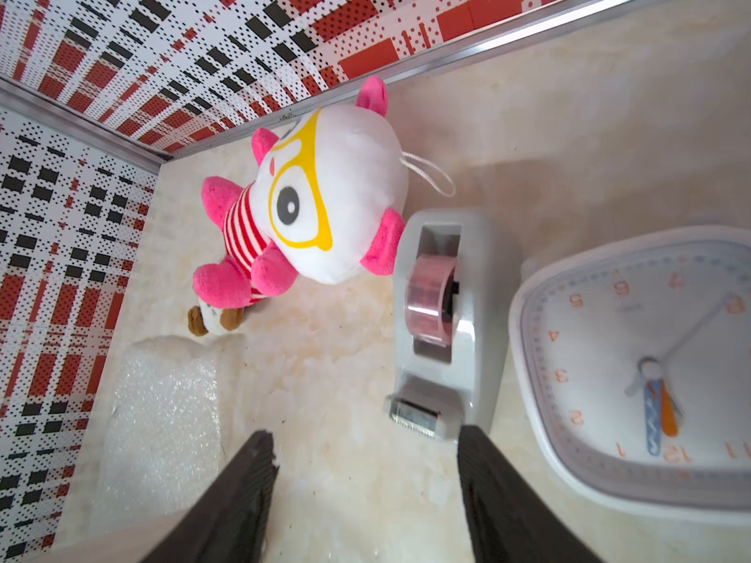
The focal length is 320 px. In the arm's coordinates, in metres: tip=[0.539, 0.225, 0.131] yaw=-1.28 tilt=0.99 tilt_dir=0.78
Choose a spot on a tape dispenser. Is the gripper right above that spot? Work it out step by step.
Tape dispenser: at (484, 273)
Spot straight below the gripper: (450, 440)
Offset right in the picture: about 0.028 m
Offset up in the picture: about 0.071 m
Picture right, in the arm's axes = (cos(yaw), sin(yaw)) = (cos(-1.28), sin(-1.28)) = (0.287, -0.958)
Picture up, in the arm's axes = (-sin(yaw), cos(yaw)) = (0.958, 0.287)
Move = offset right * picture right + offset up * picture up = 0.028 * (0.287, -0.958) + 0.071 * (0.958, 0.287) = (0.076, -0.006) m
Target = tip + move = (0.539, 0.225) + (0.076, -0.006) = (0.615, 0.219) m
Length of the move = sqrt(0.076^2 + (-0.006)^2) = 0.076 m
Lined up (within 0.02 m)? 0.076 >= 0.02, so no
